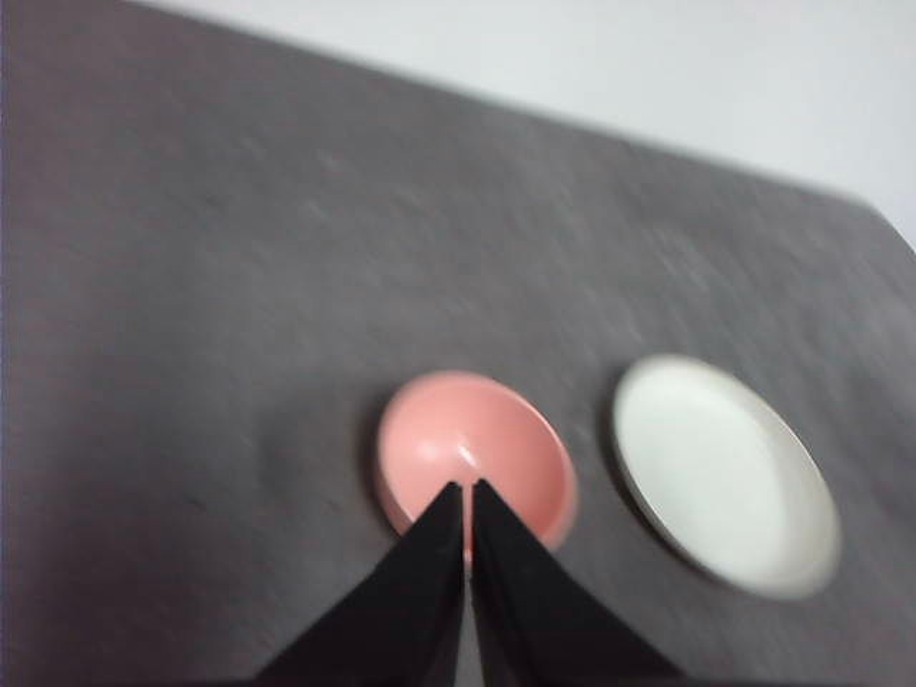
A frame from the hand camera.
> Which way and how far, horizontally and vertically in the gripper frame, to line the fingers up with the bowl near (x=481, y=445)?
Right: 0.3 in and down: 5.5 in.
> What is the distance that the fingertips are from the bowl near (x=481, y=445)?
About 12.0 in.
